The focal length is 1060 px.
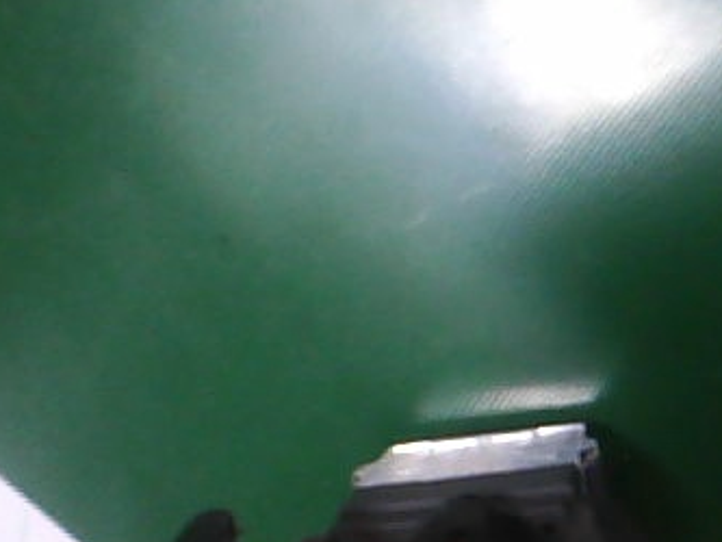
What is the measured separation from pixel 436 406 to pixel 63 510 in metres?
0.073

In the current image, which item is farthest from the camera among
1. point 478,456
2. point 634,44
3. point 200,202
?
point 200,202

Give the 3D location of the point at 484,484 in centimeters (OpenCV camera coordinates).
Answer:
(1.3, 2.3, 11.3)

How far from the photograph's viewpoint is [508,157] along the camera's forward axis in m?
0.171

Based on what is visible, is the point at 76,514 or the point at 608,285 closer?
the point at 608,285

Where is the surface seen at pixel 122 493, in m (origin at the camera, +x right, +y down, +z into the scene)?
(-0.043, 0.040, 0.194)

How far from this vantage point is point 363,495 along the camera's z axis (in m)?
0.115

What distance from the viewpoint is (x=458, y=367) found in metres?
0.176

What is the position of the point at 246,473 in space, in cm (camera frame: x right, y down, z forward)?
(-2.0, 3.6, 18.7)

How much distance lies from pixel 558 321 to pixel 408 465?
46 mm

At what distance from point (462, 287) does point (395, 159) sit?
0.078 ft

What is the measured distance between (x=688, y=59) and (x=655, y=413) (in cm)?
5.5

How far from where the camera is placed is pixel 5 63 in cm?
19.3

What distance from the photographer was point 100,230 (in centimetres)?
19.1

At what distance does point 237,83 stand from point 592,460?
0.292 feet

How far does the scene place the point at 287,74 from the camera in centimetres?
18.0

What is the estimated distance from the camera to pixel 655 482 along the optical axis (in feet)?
0.557

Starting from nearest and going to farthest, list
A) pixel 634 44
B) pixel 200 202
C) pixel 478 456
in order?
pixel 478 456
pixel 634 44
pixel 200 202

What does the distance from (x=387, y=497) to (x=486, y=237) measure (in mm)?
70

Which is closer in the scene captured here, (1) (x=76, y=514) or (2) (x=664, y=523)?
(2) (x=664, y=523)

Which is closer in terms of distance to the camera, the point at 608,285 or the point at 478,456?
the point at 478,456

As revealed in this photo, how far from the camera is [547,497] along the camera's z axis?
11.2cm

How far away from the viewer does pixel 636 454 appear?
6.70 inches
